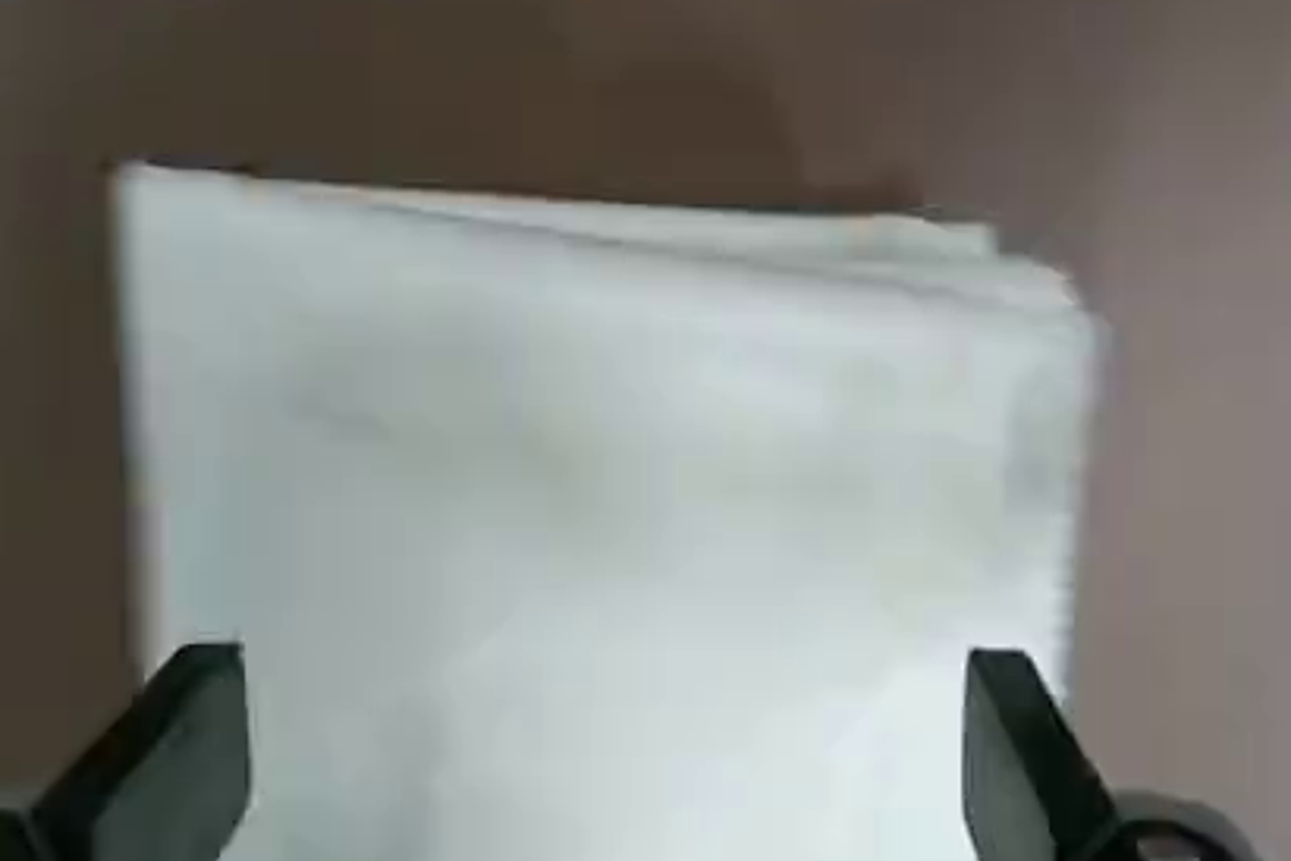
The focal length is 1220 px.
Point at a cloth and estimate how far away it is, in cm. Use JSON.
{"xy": [604, 529], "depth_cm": 25.3}
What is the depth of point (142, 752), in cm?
11.5
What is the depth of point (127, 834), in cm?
11.1
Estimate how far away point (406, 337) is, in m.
0.24
